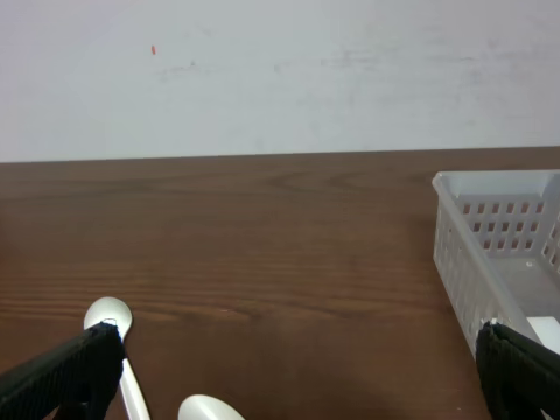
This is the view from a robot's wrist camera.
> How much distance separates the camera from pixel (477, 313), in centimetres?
25.5cm.
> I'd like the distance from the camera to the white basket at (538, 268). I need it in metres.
0.347m.
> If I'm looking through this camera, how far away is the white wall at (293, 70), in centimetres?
53.9cm.
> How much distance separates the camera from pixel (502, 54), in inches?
20.1in.
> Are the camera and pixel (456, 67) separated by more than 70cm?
No.
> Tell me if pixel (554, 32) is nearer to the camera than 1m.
Yes.
